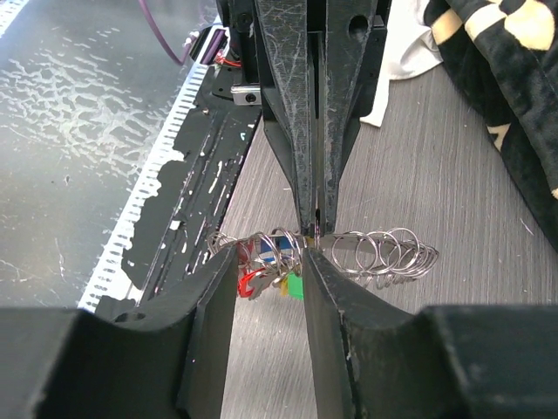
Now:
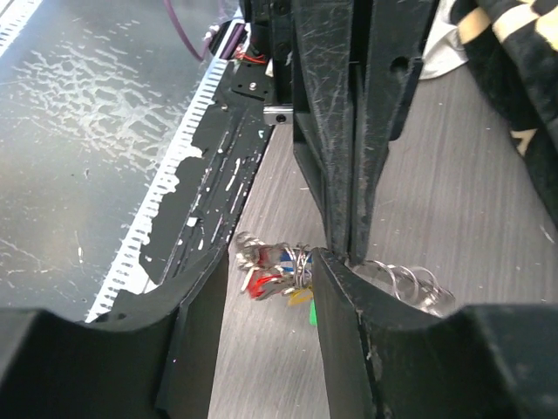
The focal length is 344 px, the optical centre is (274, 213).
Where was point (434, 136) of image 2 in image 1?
[413, 134]
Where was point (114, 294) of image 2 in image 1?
[96, 301]
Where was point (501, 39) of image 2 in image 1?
[473, 38]
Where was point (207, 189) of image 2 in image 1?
[190, 192]
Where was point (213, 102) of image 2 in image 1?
[194, 106]
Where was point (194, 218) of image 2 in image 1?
[177, 221]
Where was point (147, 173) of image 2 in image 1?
[129, 178]
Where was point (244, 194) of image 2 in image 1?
[227, 196]
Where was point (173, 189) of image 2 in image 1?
[155, 193]
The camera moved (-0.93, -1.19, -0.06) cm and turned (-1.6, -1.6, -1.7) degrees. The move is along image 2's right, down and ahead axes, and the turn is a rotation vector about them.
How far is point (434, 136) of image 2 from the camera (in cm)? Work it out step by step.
In image 1: (413, 134)
Lens distortion: small
Without the rotation = (413, 134) rotated by (1.6, 1.6, 1.7) degrees = (428, 127)
Parallax in y = 127 - 136 = -9 px, too small to triangulate
Depth by eye ≈ 47.6 cm
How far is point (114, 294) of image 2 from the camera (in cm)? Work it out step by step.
In image 1: (96, 301)
Lens distortion: small
Without the rotation = (96, 301) rotated by (1.6, 1.6, 1.7) degrees = (107, 285)
Parallax in y = 285 - 294 = -9 px, too small to triangulate
Depth by eye ≈ 41.4 cm
